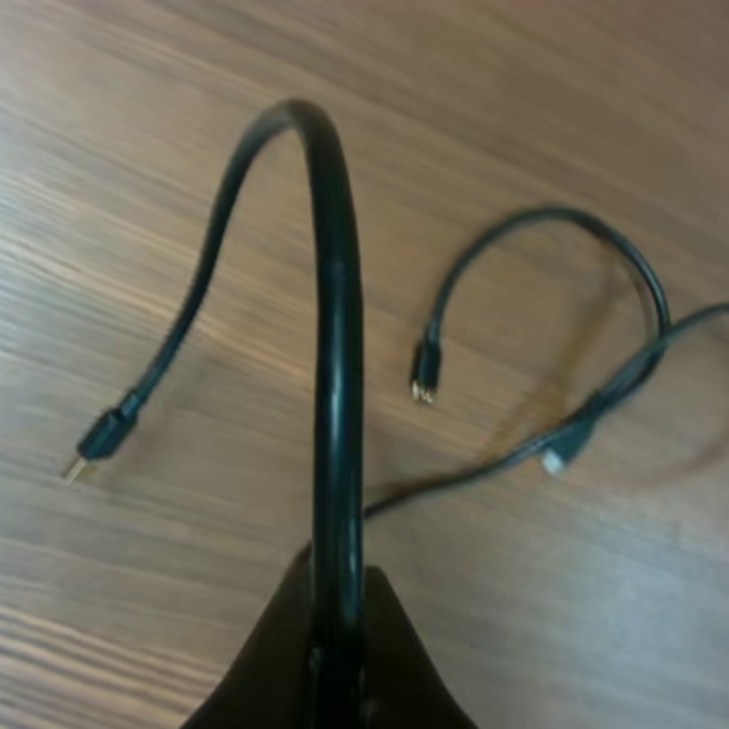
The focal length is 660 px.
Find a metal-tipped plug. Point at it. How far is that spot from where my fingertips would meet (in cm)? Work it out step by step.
Where the fingertips would meet: at (334, 598), depth ≈ 9.5 cm
Metal-tipped plug: at (424, 377), depth ≈ 30.3 cm
Ahead = object depth − fingertip depth = 30.3 − 9.5 = 20.8 cm
Right of the fingertips ≈ 3.9 cm
Down from the fingertips ≈ -2.8 cm
Distance = √(ahead² + right² + down²) = √(20.8² + 3.9² + (-2.8)²) = 21.3 cm
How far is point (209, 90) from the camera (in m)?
0.281
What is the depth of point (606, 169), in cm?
34.0
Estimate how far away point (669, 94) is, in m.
0.354
